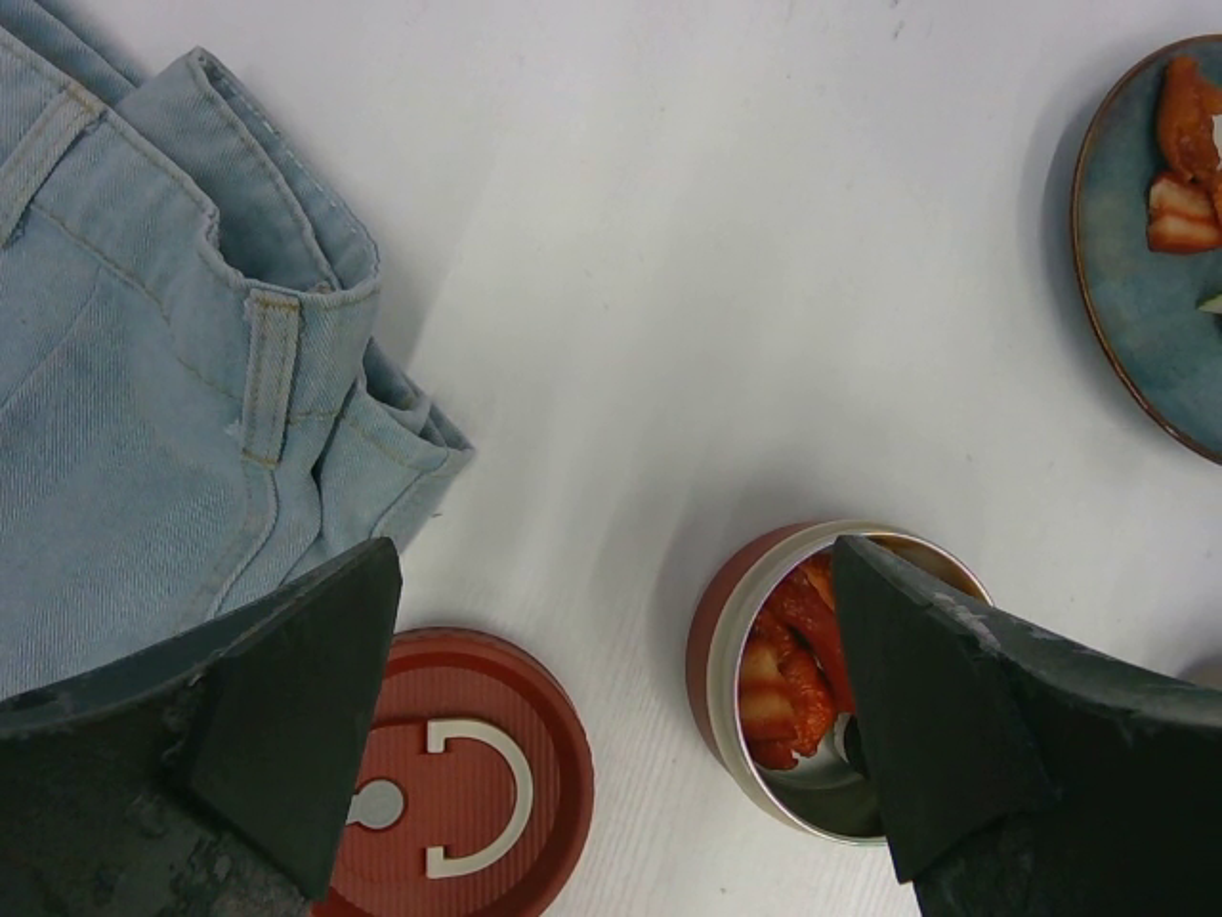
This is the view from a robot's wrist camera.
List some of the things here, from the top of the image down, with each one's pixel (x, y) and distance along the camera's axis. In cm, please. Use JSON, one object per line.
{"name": "blue plate", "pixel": [1140, 304], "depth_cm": 35.1}
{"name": "blue denim jeans", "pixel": [201, 409], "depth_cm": 22.7}
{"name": "red round lid", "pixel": [474, 795], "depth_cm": 26.2}
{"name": "red food jar", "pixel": [823, 795], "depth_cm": 28.6}

